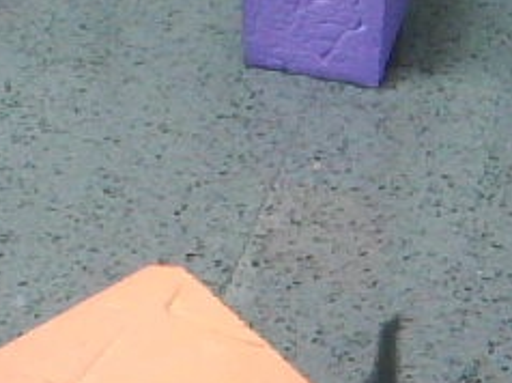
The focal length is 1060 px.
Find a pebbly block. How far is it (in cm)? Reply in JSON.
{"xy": [323, 9], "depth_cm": 41.8}
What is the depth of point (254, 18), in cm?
43.0
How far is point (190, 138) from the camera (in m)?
0.408
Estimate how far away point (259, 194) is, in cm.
38.5
